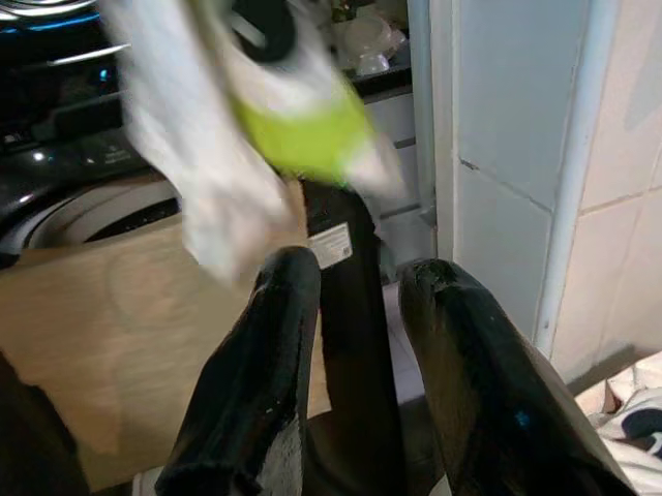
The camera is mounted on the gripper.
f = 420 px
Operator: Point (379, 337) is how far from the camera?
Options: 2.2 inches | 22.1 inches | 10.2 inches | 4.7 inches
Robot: 22.1 inches
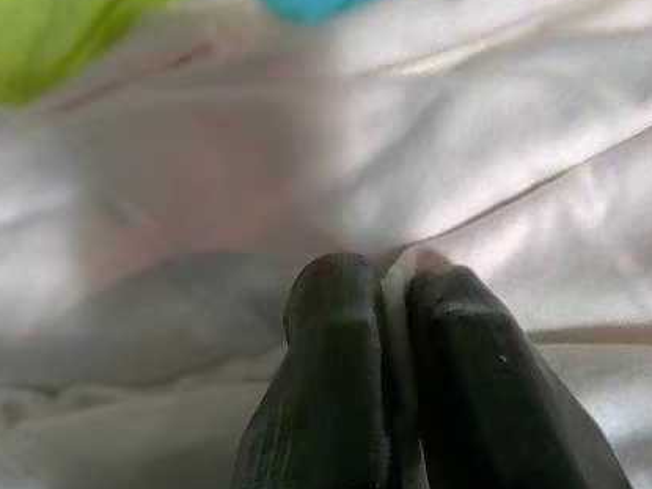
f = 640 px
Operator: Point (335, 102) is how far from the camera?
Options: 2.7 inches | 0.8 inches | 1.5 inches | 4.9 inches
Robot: 4.9 inches
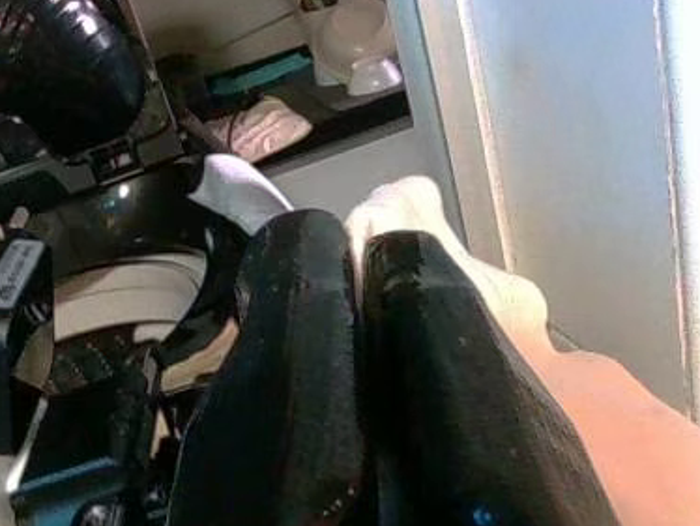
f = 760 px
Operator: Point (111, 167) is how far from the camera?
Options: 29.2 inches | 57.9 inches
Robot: 29.2 inches
